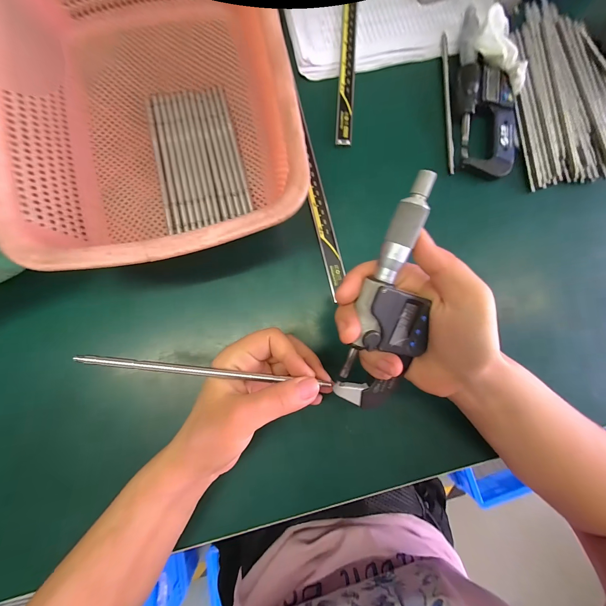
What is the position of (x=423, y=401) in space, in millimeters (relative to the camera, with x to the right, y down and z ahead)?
(111, 91, 255)

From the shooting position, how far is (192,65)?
0.28 m

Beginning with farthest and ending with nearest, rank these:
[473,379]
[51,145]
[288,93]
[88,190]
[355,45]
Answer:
[355,45] > [88,190] > [51,145] > [288,93] > [473,379]

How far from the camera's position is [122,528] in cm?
17.2

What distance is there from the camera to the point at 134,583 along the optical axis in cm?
17.9

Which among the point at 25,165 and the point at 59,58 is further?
the point at 59,58

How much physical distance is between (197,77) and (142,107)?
6.2cm

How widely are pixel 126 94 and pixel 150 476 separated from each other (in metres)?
0.34

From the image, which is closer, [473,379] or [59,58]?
[473,379]

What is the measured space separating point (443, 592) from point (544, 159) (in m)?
0.38

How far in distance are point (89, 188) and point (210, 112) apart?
0.454 feet

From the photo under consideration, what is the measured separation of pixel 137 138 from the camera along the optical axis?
0.27m

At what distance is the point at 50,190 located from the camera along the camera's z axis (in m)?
0.23

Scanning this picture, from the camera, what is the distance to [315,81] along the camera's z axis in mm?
287

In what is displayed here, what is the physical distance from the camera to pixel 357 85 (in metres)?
0.29

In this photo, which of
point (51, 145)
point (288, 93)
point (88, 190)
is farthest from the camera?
point (88, 190)

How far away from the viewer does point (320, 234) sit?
0.860ft

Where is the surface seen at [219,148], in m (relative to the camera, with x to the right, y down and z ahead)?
(-0.081, -0.149, 0.268)

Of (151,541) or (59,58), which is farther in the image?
(59,58)

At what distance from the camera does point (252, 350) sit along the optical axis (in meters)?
0.19

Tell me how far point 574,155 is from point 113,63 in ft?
1.51

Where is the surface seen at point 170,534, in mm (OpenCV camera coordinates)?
(-92, 160, 192)

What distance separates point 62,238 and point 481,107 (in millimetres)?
399
